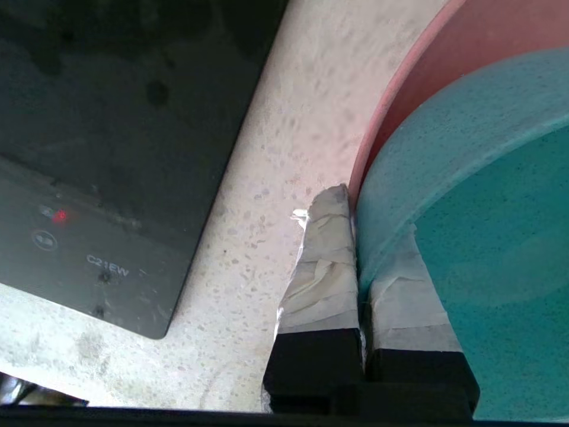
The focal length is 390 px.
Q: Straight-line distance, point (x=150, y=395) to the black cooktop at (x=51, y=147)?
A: Best guess: 180 millimeters.
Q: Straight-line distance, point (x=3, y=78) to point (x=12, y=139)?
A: Best guess: 26 millimeters.
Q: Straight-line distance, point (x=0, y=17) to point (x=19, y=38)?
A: Best guess: 8 millimeters.
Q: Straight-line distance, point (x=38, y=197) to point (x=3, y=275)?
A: Best guess: 62 millimeters.
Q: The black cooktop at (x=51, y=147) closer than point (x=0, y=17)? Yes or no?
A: no
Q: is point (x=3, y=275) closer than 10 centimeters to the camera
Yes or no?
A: no
